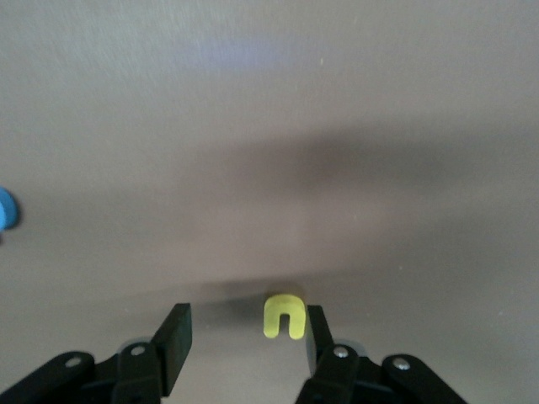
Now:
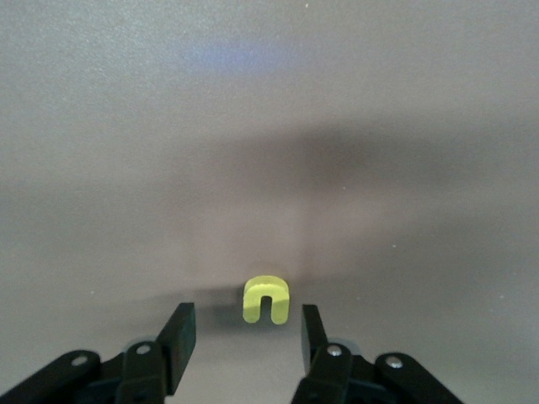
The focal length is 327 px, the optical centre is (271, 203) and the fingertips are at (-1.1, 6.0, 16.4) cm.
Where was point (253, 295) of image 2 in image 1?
[272, 313]
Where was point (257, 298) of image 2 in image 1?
[276, 316]
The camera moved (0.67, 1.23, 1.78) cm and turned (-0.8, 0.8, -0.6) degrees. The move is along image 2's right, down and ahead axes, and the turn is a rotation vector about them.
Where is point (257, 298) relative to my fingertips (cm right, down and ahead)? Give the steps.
Match in image 1: (276, 316)
Lens distortion: small
Corrected for the turn = (276, 316) rotated by (0.8, -0.8, 0.6) degrees = (270, 311)
Parallax in x = 270 - 257 = 13 px
Pixels from centre = 270 - 271 = -1 px
Depth = (focal length × move right - pixels from centre × move ahead) / parallax = (327 × 0.67 - (-1) × 1.78) / 13 = (219.09 - (-1.78)) / 13 = 220.87 / 13 = 17.0 cm
Right of the camera = (x - centre x) × depth / focal length = (257 - 271) × 17.0 / 327 = -0.7 cm
Down from the camera = (y - centre y) × depth / focal length = (298 - 203) × 17.0 / 327 = 4.9 cm
Offset = (right, down, depth) - fingertips = (-0.7, 4.9, 17.0) - (-1.1, 6.0, 16.4) = (0.4, -1.1, 0.6) cm
Between the fingers? maybe
